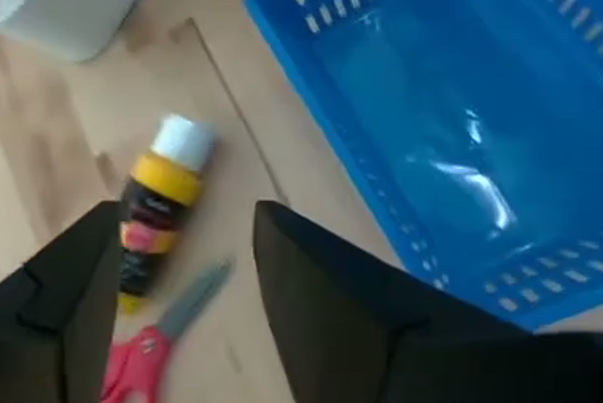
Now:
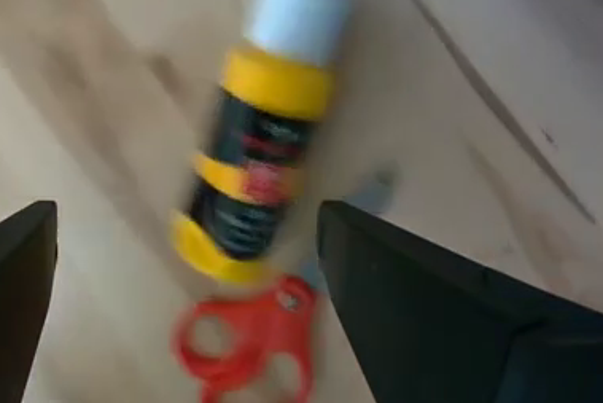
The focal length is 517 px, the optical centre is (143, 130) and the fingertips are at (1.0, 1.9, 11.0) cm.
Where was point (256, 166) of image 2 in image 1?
[139, 225]
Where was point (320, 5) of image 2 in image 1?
[196, 134]
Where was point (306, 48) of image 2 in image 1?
[184, 158]
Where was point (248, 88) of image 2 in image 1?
[146, 177]
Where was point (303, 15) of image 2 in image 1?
[185, 138]
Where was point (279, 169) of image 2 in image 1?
[155, 231]
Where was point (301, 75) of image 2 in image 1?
[178, 173]
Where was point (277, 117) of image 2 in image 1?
[160, 196]
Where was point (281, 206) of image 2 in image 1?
[157, 258]
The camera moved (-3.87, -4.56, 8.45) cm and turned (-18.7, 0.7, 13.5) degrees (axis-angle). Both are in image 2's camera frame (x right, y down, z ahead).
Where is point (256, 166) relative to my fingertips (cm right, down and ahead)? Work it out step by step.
Match in image 1: (139, 225)
Lens distortion: small
Corrected for the turn = (139, 225) rotated by (18.7, -0.7, -13.5) degrees = (135, 55)
Disparity in x = 135 − 256 = -121 px
Pixels from centre = 135 − 143 = -8 px
Depth = (focal length × move right − pixels from centre × move ahead) / disparity = (517 × (-3.87) − (-8) × 8.45) / (-121) = (-2000.79 − (-67.6)) / (-121) = -1933.19 / (-121) = 16.0 cm
Right of the camera = (x − centre x) × depth / focal length = (256 − 143) × 16.0 / 517 = 3.5 cm
Down from the camera = (y − centre y) × depth / focal length = (166 − 130) × 16.0 / 517 = 1.1 cm
From the fingertips = (right, down, depth) − fingertips = (3.5, 1.1, 16.0) − (1.0, 1.9, 11.0) = (2.5, -0.8, 5.0) cm
Between the fingers? no
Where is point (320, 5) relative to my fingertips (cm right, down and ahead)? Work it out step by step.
Match in image 1: (196, 134)
Lens distortion: small
Corrected for the turn = (196, 134) rotated by (18.7, -0.7, -13.5) degrees = (171, -52)
Disparity in x = 171 − 320 = -149 px
Pixels from centre = 171 − 143 = 28 px
Depth = (focal length × move right − pixels from centre × move ahead) / disparity = (517 × (-3.87) − 28 × 8.45) / (-149) = (-2000.79 − 236.6) / (-149) = -2237.39 / (-149) = 15.0 cm
Right of the camera = (x − centre x) × depth / focal length = (320 − 143) × 15.0 / 517 = 5.1 cm
Down from the camera = (y − centre y) × depth / focal length = (5 − 130) × 15.0 / 517 = -3.6 cm
From the fingertips = (right, down, depth) − fingertips = (5.1, -3.6, 15.0) − (1.0, 1.9, 11.0) = (4.1, -5.5, 4.0) cm
Between the fingers? no
